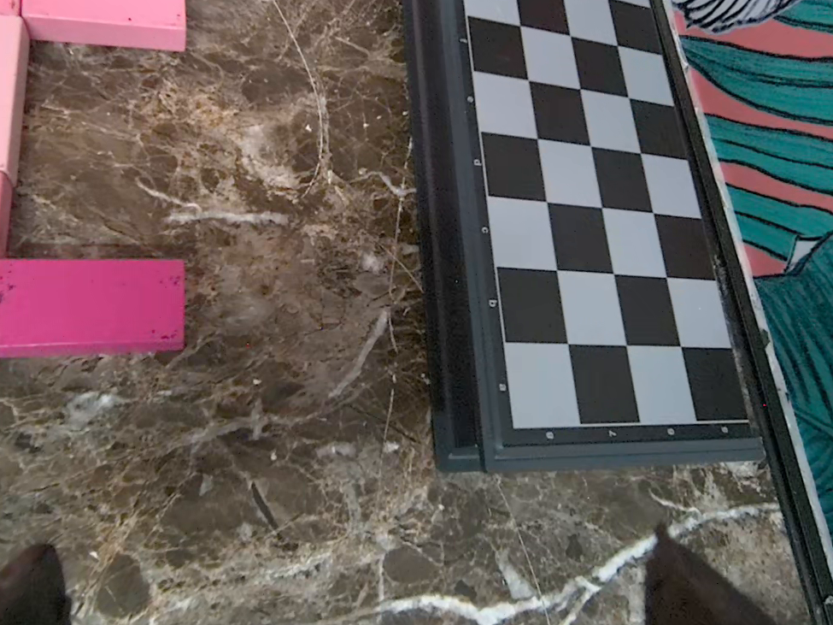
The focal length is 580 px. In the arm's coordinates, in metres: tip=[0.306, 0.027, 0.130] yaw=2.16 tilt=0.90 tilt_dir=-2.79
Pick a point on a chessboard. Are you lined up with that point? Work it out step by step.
Chessboard: pixel (585, 161)
Where the gripper would land if lowered vertically: (256, 535)
Gap right in the picture ~ 0.128 m
Gap up in the picture ~ 0.139 m
Picture right, in the arm's axes = (cos(yaw), sin(yaw)) = (cos(2.16), sin(2.16)) = (-0.556, 0.831)
Picture up, in the arm's axes = (-sin(yaw), cos(yaw)) = (-0.831, -0.556)
Move = gap right * picture right + gap up * picture up = 0.128 * (-0.556, 0.831) + 0.139 * (-0.831, -0.556) = (-0.187, 0.029) m
Target = tip + move = (0.306, 0.027) + (-0.187, 0.029) = (0.119, 0.056) m
Distance to move = sqrt((-0.187)**2 + 0.029**2) = 0.189 m
Lined up (within 0.02 m)? 0.189 >= 0.02, so no
